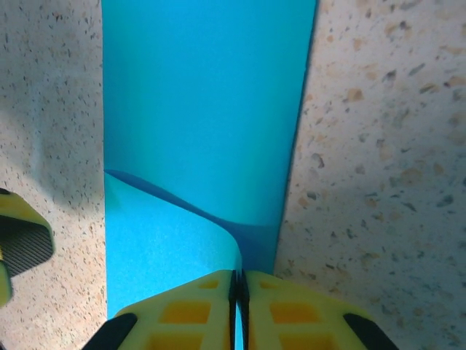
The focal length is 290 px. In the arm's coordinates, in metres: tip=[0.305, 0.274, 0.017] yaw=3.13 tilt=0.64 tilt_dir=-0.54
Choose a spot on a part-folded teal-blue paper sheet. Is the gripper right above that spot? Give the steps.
Part-folded teal-blue paper sheet: at (204, 76)
Spot straight below the gripper: (249, 274)
Error right in the picture ≈ -0.016 m
Error up in the picture ≈ 0.068 m
Picture right, in the arm's axes = (cos(yaw), sin(yaw)) = (cos(3.13), sin(3.13)) = (-1.000, 0.012)
Picture up, in the arm's axes = (-sin(yaw), cos(yaw)) = (-0.012, -1.000)
Move = error right × picture right + error up × picture up = -0.016 × (-1.000, 0.012) + 0.068 × (-0.012, -1.000) = (0.015, -0.068) m
Target = tip + move = (0.305, 0.274) + (0.015, -0.068) = (0.320, 0.206) m
Length of the move = √(0.015² + (-0.068)²) = 0.070 m
Lined up (within 0.02 m)? 0.070 ≥ 0.02, so no
